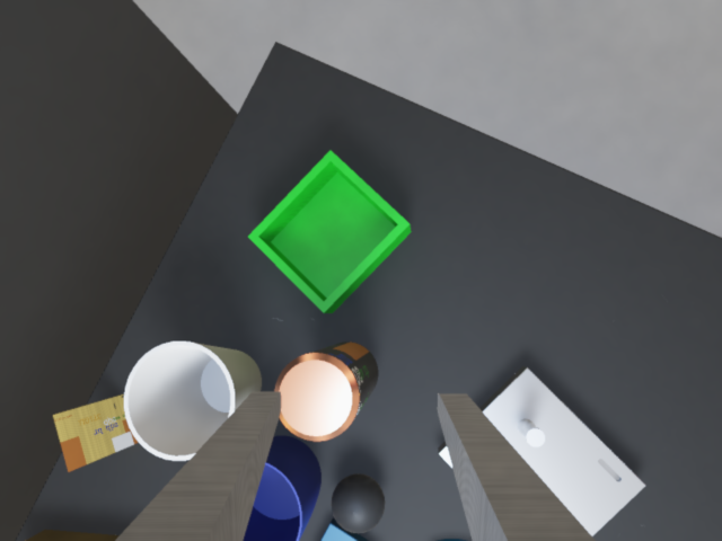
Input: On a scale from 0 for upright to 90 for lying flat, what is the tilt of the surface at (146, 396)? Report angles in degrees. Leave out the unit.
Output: 8
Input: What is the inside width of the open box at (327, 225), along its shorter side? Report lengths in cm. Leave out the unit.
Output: 7.8
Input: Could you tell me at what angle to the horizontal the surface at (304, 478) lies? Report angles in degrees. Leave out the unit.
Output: 89
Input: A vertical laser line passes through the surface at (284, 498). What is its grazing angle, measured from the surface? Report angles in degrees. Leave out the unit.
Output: 90
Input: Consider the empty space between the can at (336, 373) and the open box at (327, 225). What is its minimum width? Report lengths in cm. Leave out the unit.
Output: 2.7
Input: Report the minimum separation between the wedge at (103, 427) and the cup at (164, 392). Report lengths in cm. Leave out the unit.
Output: 7.0
